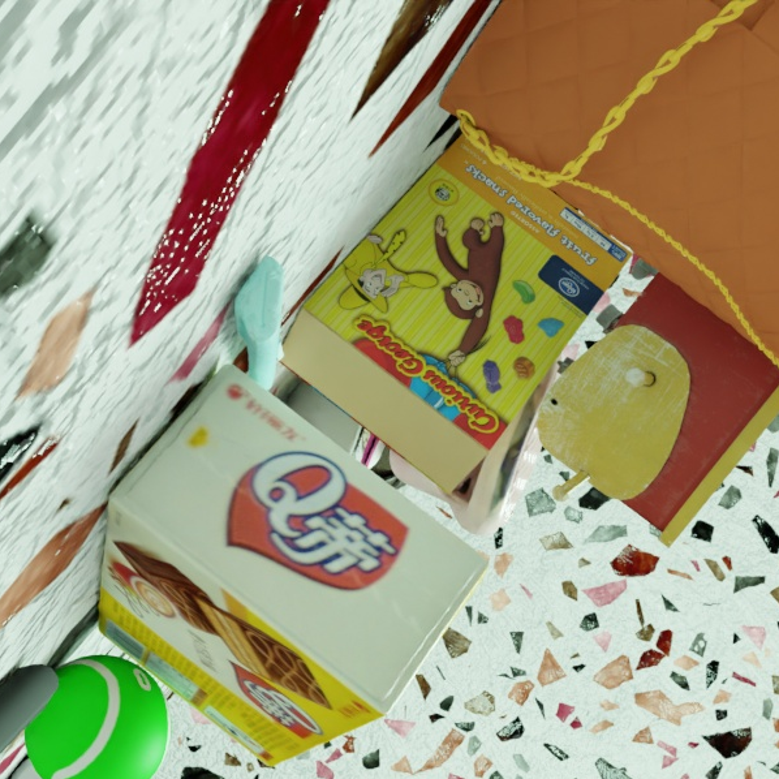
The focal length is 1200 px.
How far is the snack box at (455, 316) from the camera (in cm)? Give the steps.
Opposite edges: (543, 189), (359, 425)
Physical span ~ 12.3 cm
Span in pixels = sqrt((543 - 359)**2 + (425 - 189)**2) = 299 px
Distance = focal length * physical span / span in pixels = 1200 * 12.3 / 299 = 49.4 cm
